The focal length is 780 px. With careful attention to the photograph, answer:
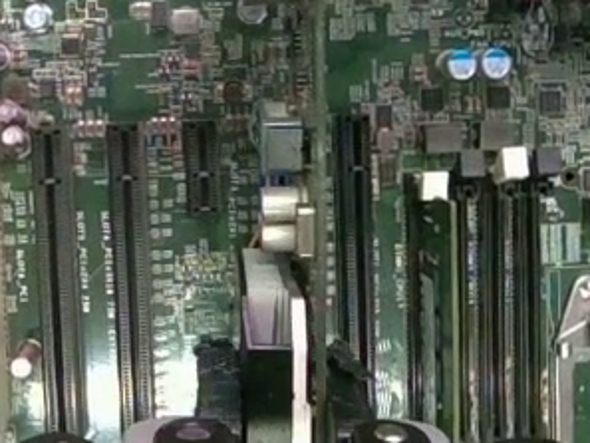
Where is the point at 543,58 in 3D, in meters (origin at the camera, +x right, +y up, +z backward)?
(0.070, 0.046, -0.220)

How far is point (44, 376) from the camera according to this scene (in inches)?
8.57

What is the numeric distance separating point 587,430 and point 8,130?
0.182m

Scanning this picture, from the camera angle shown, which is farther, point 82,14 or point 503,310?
point 503,310

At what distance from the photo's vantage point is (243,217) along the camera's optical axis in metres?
0.219

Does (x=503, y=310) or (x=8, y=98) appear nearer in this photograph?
(x=8, y=98)

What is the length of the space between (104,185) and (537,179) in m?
0.117

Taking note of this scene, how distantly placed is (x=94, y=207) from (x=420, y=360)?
10.1cm

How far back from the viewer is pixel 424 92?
0.218 meters

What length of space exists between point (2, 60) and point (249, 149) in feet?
0.235

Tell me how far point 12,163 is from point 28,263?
28mm

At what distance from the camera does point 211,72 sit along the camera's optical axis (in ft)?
0.695

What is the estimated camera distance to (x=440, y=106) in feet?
0.719

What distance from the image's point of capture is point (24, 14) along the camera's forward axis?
8.04 inches

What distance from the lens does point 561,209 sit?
8.96 inches

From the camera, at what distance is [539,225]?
22.5 centimetres

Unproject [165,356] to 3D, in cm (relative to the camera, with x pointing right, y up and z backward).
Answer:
(-3.6, -3.7, -22.2)

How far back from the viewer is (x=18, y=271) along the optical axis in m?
0.214

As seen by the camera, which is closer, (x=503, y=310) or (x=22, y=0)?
(x=22, y=0)

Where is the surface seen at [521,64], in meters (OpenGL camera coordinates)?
(0.063, 0.044, -0.220)
